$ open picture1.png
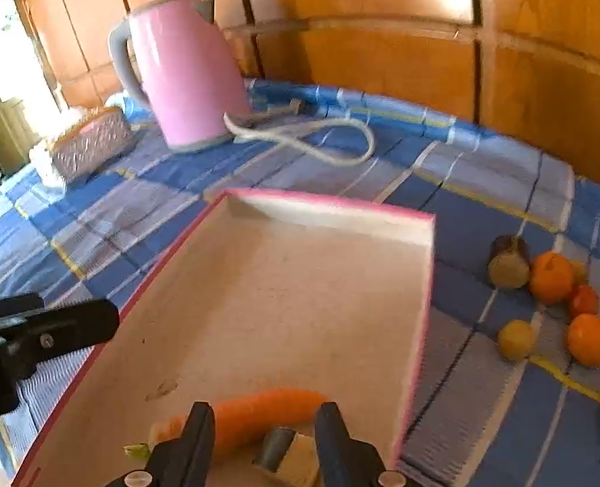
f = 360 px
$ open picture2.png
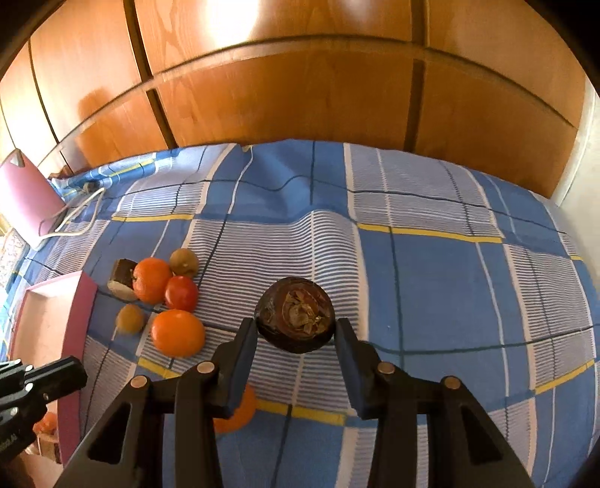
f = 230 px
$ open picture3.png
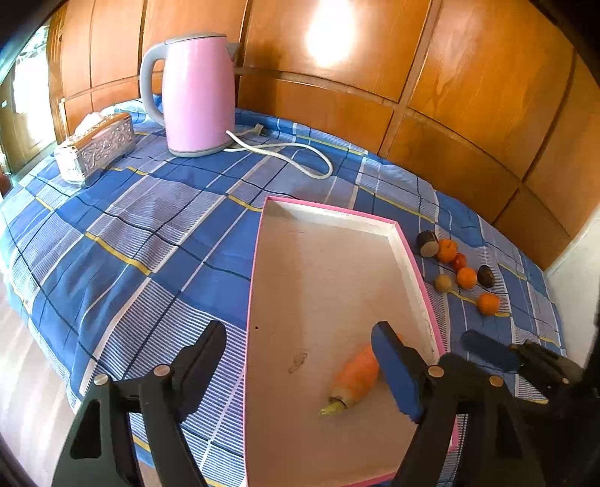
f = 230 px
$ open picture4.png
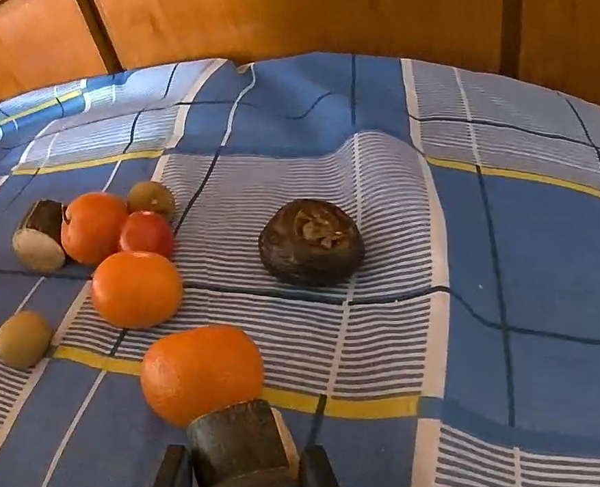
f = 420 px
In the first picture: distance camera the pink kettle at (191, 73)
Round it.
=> Close to 17 inches.
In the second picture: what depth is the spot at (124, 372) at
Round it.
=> 5 inches from the camera.
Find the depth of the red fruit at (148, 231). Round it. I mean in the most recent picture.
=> It's about 7 inches away.
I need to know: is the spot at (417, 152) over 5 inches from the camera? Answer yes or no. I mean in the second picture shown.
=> Yes
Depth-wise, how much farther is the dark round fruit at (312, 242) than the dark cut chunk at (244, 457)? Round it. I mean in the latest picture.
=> Roughly 3 inches farther from the camera.
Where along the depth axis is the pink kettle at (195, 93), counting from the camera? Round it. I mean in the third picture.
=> Looks like 11 inches.
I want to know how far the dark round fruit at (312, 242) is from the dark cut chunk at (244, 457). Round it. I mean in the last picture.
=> Looks like 4 inches.
